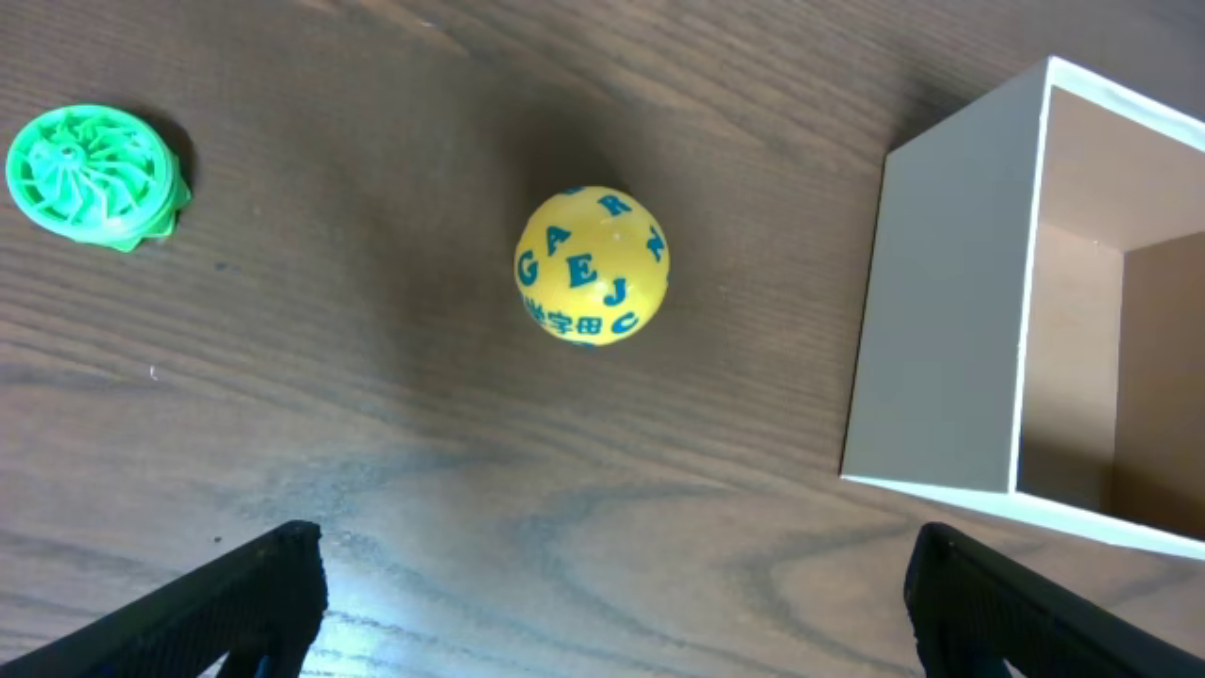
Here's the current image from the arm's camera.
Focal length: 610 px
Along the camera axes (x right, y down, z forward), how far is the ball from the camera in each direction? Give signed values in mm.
(-5, -33, 231)
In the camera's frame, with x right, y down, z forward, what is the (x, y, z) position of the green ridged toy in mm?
(-188, -56, 224)
